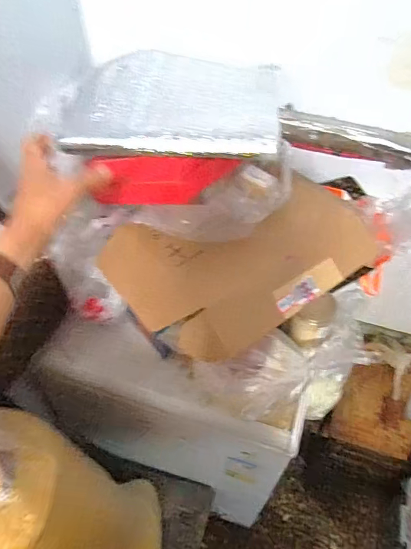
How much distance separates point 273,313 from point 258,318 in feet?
0.085

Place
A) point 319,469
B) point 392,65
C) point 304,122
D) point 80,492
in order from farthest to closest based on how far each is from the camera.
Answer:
point 319,469
point 392,65
point 304,122
point 80,492

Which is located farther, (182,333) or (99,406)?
(99,406)

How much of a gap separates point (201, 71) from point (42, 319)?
54.5 cm

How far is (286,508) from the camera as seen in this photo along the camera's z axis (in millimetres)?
1444

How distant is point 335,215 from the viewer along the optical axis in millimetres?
751

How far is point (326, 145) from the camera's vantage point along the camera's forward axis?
849mm

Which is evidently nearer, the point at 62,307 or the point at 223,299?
the point at 223,299

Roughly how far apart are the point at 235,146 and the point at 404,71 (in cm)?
51.5

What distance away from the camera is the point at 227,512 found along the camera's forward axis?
1310 millimetres

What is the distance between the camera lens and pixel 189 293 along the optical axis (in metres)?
0.685

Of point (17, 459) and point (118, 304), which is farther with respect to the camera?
point (118, 304)

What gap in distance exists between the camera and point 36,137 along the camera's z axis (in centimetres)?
56.5

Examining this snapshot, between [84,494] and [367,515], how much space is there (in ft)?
3.571

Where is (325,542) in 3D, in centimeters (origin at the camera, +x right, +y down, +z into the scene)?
(38.5, 85.9, 136.6)

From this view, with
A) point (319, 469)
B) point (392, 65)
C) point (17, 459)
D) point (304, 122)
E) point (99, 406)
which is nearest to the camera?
point (17, 459)

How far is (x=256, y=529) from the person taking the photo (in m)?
1.421

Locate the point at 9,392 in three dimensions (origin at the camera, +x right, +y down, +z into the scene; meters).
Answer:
(-0.362, 0.218, 0.817)

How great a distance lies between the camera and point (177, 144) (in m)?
0.654

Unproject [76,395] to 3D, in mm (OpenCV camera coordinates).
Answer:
(-302, 285, 1030)

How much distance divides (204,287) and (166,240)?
4.45 inches

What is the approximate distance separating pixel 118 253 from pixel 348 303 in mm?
708

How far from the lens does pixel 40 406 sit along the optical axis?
1.030m
